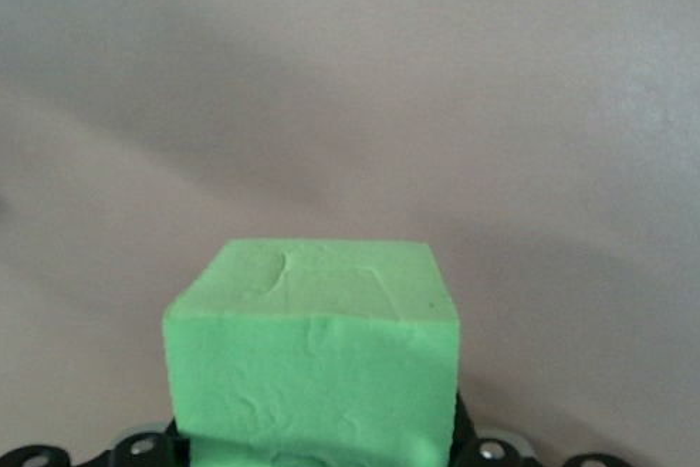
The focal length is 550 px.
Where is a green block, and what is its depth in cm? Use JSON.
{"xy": [311, 349], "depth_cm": 10.9}
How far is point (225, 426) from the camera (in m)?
0.115
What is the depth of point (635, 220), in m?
0.285
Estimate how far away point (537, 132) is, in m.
0.277
